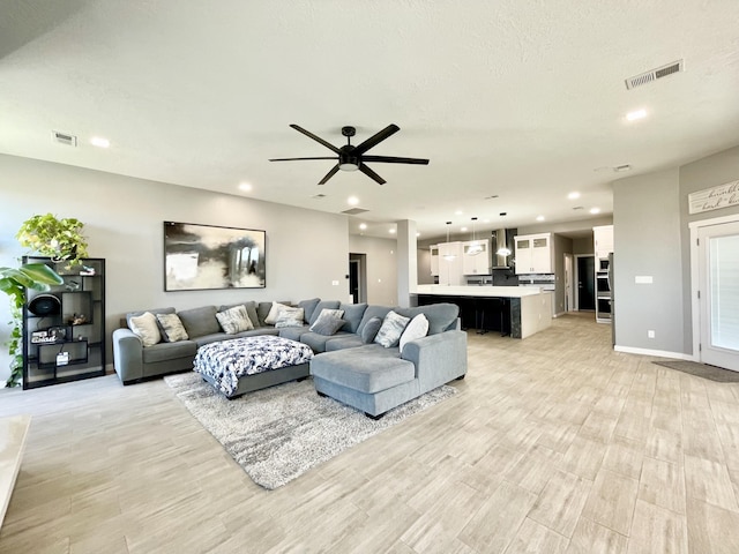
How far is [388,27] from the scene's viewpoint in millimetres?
2008

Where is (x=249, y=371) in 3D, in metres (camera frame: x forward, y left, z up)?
(3.43, 1.30, -1.02)

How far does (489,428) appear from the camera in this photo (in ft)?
8.90

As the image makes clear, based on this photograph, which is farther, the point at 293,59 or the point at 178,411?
the point at 178,411

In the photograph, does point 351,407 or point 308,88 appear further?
point 351,407

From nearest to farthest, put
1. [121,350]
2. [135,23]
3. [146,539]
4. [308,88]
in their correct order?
[146,539] → [135,23] → [308,88] → [121,350]

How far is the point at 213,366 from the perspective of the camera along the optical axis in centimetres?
359

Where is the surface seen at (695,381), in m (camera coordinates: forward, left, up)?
(3.82, -3.95, -1.27)

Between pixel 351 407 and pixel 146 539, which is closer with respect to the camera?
pixel 146 539

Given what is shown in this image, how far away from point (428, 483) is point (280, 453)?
1.12 m

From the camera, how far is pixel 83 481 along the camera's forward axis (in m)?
2.09

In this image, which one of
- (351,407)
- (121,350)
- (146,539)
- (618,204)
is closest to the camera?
(146,539)

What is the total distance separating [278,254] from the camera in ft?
21.6

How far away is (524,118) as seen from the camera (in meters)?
3.18

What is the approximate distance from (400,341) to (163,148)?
3.66 m

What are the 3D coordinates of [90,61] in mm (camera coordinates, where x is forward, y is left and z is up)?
(2303, 2037, 1573)

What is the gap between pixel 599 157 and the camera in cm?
427

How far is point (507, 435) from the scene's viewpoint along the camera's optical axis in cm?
260

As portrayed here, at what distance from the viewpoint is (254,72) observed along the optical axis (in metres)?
2.43

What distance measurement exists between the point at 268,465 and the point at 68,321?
4.00m

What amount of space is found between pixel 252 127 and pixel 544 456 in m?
3.95

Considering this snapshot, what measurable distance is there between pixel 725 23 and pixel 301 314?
5.63 metres

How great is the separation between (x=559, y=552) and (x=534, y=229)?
395 inches
